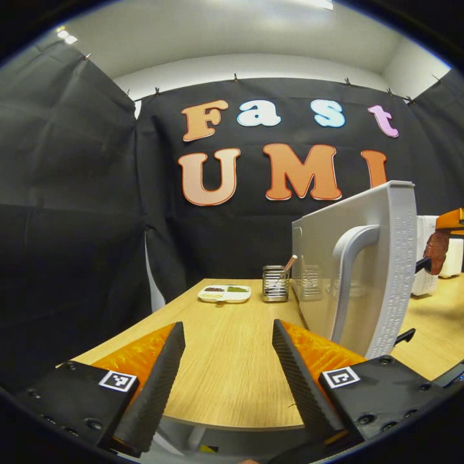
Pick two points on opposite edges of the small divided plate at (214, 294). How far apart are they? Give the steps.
Physical size ≈ 16.1 cm
Edge pixels: (199, 292), (251, 294)
Size in the image = √((251 − 199)² + (294 − 292)²) = 52 px
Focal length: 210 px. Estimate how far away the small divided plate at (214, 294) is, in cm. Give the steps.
Depth = focal length × physical size ÷ size in the image = 210 × 16.1 ÷ 52 = 65.0 cm
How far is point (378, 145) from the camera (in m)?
0.771
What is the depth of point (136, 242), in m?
0.958
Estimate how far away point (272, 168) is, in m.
0.892
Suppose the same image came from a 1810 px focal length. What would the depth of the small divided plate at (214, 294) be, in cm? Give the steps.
Depth = focal length × physical size ÷ size in the image = 1810 × 16.1 ÷ 52 = 560.4 cm
